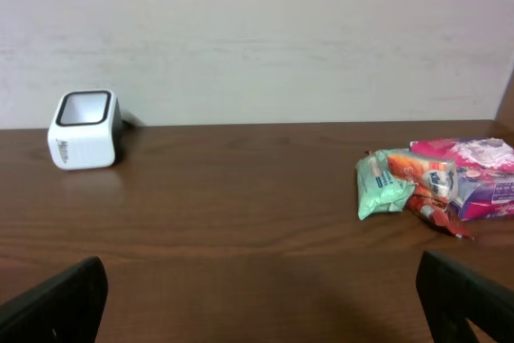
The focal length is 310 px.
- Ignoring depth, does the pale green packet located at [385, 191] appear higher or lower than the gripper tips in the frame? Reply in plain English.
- The pale green packet located at [385, 191] is higher in the frame.
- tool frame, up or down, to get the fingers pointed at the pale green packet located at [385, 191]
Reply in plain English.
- It's down.
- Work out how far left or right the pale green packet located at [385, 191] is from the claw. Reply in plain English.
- It comes to 15.3 cm to the right.
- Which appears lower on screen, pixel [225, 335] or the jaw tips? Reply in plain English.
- Pixel [225, 335] is lower in the camera image.
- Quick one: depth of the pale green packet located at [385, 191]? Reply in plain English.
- About 37.0 cm.
